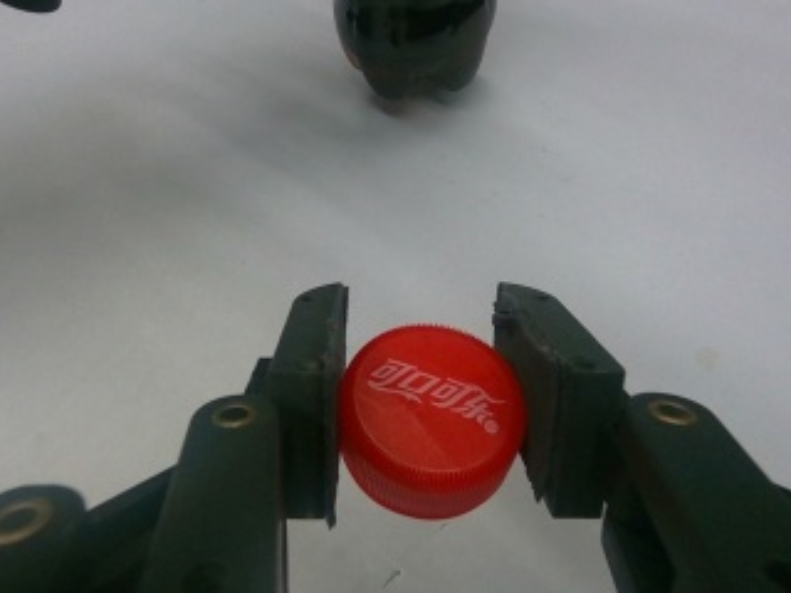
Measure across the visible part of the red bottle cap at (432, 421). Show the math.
Actual size ≈ 3.0 cm
Edge pixels: (432, 324), (432, 520)
Size in the image = 520 − 324 = 196 px
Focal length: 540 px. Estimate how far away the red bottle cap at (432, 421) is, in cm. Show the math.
Depth = focal length × actual size / size in the image = 540 × 3.0 / 196 = 8.3 cm
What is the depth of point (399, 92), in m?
0.22
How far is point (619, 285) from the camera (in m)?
0.18
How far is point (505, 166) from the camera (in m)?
0.21
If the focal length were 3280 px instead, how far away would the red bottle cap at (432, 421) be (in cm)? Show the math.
Depth = focal length × actual size / size in the image = 3280 × 3.0 / 196 = 50.2 cm
